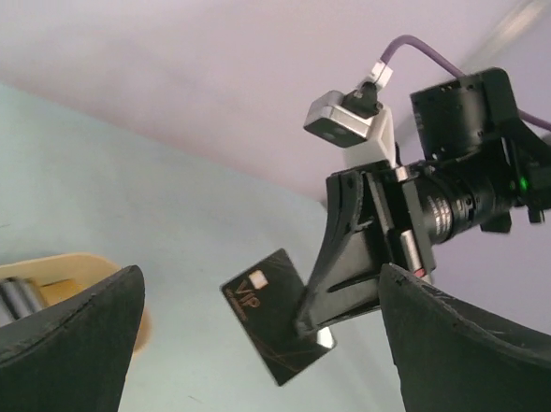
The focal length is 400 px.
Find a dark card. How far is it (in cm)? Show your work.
Location: (264, 293)
Edges: (251, 267), (309, 364)
Span in the image = √((309 − 251)² + (364 − 267)²) = 113 px
Physical span ≈ 7.9 cm
Depth = focal length × physical span ÷ span in the image = 400 × 7.9 ÷ 113 = 28.0 cm
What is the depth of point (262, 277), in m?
0.278
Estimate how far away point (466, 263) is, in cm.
82.2
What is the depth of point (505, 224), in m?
0.325
